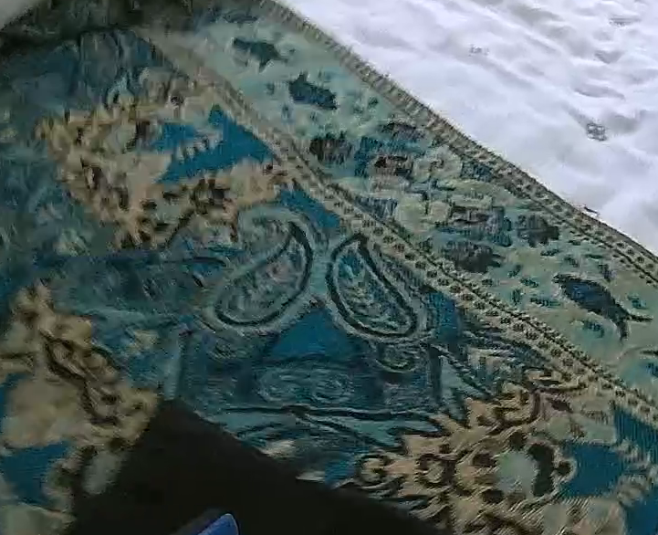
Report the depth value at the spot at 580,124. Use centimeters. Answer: 32.2 cm
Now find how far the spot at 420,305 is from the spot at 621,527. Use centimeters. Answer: 10.1 cm
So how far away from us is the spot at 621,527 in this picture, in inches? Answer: 7.2 in
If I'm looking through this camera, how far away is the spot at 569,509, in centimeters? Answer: 18.6 cm
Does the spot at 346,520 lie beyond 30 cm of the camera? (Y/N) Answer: N
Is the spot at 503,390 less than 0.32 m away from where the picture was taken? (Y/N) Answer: Y
